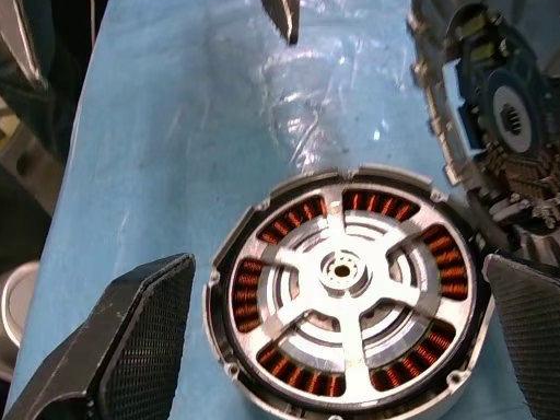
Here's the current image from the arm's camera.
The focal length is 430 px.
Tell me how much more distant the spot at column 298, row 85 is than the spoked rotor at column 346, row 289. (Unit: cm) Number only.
12.4
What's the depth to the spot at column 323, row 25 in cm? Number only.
29.0
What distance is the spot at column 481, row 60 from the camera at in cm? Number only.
9.9
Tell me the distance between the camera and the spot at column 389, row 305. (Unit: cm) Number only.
12.8
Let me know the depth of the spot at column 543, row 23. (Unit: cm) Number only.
7.4
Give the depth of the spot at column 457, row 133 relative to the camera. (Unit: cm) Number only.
12.1
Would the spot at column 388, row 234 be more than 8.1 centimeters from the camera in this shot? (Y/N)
Y
